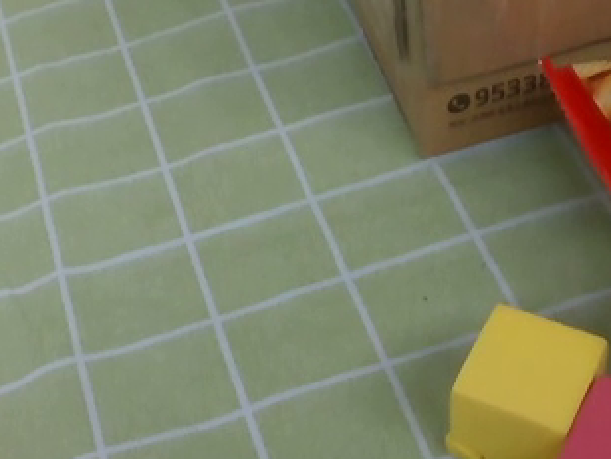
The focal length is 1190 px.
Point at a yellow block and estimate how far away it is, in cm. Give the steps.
Pixel: (524, 390)
Endpoints: (463, 366), (575, 419)
Apparent size = √((575 - 463)² + (419 - 366)²) = 124 px
Physical size ≈ 3.5 cm
Depth = focal length · physical size / apparent size = 1190 · 3.5 / 124 = 33.6 cm
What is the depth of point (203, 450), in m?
0.386
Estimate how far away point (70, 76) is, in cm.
51.8
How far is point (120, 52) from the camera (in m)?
0.525
